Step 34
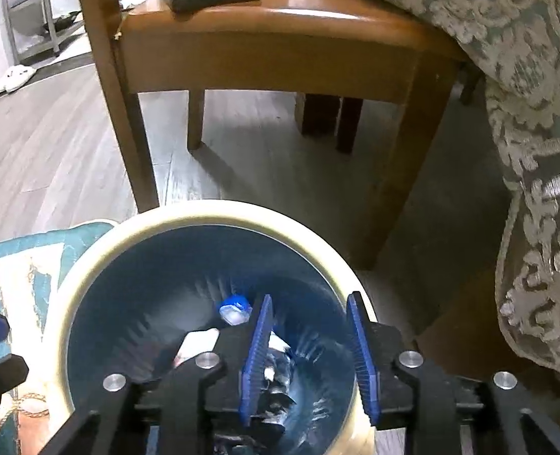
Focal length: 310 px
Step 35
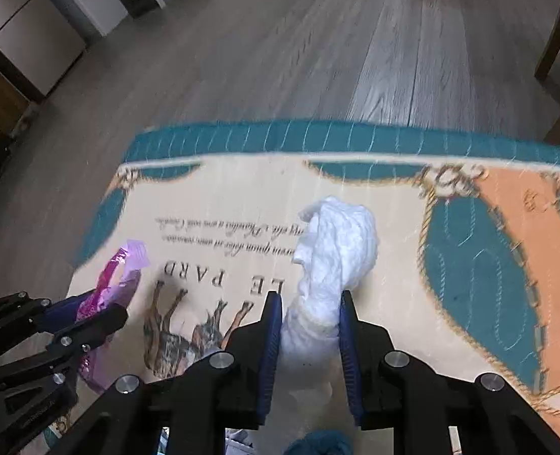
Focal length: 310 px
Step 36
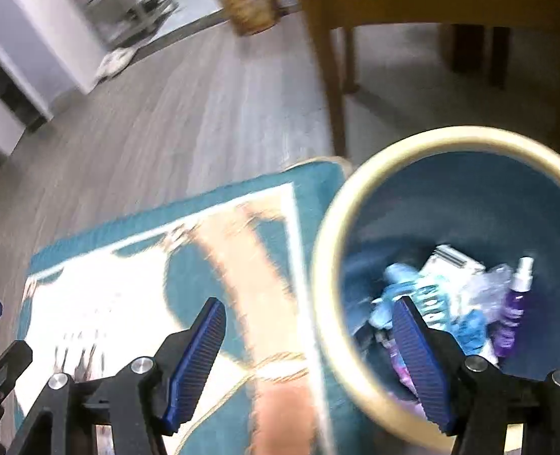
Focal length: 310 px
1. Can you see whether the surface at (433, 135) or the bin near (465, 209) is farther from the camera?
bin near (465, 209)
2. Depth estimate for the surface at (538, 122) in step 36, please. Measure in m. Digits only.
0.486
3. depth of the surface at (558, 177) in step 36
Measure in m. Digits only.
0.186
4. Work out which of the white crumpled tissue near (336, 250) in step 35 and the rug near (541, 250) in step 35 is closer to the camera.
white crumpled tissue
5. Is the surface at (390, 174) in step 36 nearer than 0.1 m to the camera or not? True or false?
False.
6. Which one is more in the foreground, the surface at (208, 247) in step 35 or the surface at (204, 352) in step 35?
surface at (204, 352) in step 35
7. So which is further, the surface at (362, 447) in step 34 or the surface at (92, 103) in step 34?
surface at (92, 103) in step 34
